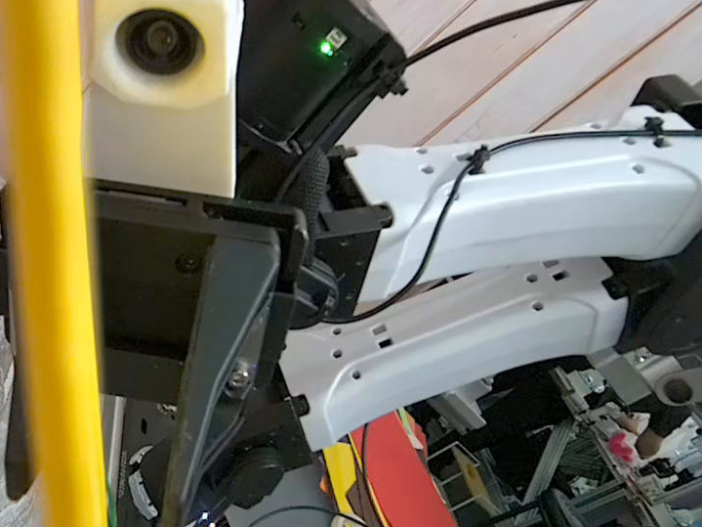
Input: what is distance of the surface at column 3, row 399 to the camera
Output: roughly 39.9 centimeters
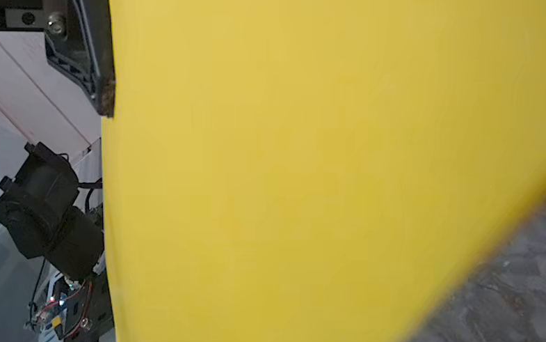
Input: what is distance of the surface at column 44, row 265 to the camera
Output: roughly 59.7 centimeters
